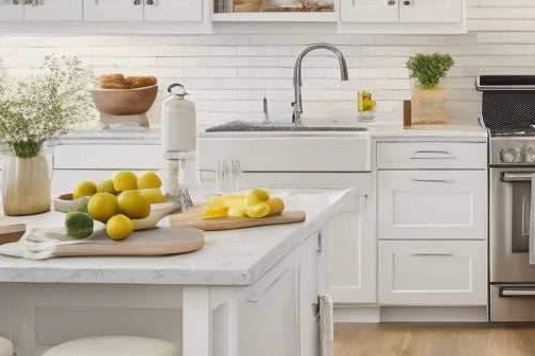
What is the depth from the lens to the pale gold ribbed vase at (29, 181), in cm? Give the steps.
Opposite edges: (26, 157), (26, 216)
Physical span parallel to the image plane ≈ 16.8 cm
Span in the image = 216 - 157 = 59 px
Focal length ≈ 910 px
Distance = focal length * physical span / span in the image = 910 * 16.8 / 59 = 259.1 cm
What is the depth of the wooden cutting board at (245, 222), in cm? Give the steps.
Opposite edges: (170, 216), (303, 222)
Physical span parallel to the image plane ≈ 34.8 cm
Span in the image = sqrt((303 - 170)^2 + (222 - 216)^2) = 133 px
Distance = focal length * physical span / span in the image = 910 * 34.8 / 133 = 238.1 cm
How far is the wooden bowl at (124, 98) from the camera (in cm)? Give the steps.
Opposite edges: (91, 98), (157, 95)
Physical span parallel to the image plane ≈ 38.6 cm
Span in the image = sqrt((157 - 91)^2 + (98 - 95)^2) = 66 px
Distance = focal length * physical span / span in the image = 910 * 38.6 / 66 = 532.2 cm
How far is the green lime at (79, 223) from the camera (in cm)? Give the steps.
Opposite edges: (64, 225), (93, 225)
Physical span parallel to the image plane ≈ 7.0 cm
Span in the image = 93 - 64 = 29 px
Distance = focal length * physical span / span in the image = 910 * 7.0 / 29 = 219.7 cm
